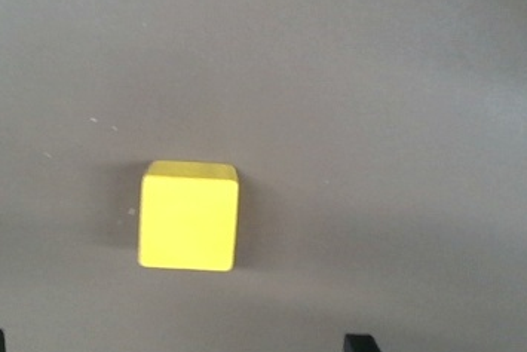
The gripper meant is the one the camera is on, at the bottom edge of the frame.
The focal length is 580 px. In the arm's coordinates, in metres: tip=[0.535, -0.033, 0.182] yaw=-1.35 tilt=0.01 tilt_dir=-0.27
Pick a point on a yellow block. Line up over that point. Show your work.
Yellow block: pixel (189, 196)
Going straight down, the gripper lands at: (192, 226)
Gap right in the image ~ -0.002 m
Gap up in the image ~ 0.016 m
Image right, in the arm's axes = (cos(yaw), sin(yaw)) = (cos(-1.35), sin(-1.35)) = (0.219, -0.976)
Image up, in the arm's axes = (-sin(yaw), cos(yaw)) = (0.976, 0.219)
Move = gap right * image right + gap up * image up = -0.002 * (0.219, -0.976) + 0.016 * (0.976, 0.219) = (0.015, 0.005) m
New position = tip + move = (0.535, -0.033) + (0.015, 0.005) = (0.550, -0.028) m
Length of the move = sqrt(0.015**2 + 0.005**2) = 0.016 m
Already lined up (within 0.02 m)? 0.016 < 0.02, so yes
